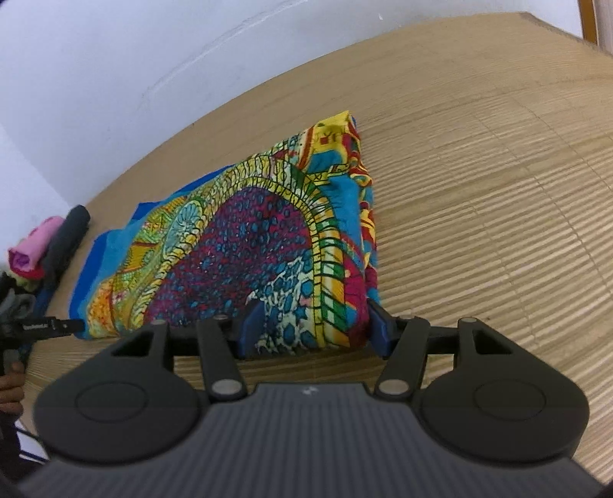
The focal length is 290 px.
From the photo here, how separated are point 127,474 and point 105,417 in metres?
0.02

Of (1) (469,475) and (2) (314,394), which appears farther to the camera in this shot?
(2) (314,394)

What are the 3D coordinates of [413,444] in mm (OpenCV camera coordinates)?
(19, 34, 43)

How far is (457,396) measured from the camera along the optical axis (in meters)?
0.06

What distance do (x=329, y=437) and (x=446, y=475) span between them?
0.02 meters

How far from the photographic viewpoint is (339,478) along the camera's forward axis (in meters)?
0.04

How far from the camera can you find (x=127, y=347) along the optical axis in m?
0.08

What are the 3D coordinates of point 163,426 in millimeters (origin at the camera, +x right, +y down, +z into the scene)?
(-30, 33, 45)

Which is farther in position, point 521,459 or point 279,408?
point 279,408

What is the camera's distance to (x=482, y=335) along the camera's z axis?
8.4 centimetres

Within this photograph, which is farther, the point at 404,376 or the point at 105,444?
the point at 404,376

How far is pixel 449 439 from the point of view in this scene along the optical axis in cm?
4.3

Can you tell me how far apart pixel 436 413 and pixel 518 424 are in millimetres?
20

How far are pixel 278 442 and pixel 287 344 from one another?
0.10 m

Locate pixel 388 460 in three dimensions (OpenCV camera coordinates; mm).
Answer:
(13, 34, 40)

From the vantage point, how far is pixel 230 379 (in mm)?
64

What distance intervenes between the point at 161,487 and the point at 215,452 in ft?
0.04

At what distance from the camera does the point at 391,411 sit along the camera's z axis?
0.174 feet

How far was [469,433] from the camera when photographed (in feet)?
0.14

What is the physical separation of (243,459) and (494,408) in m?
0.05

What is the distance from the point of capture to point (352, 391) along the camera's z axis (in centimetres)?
6.1
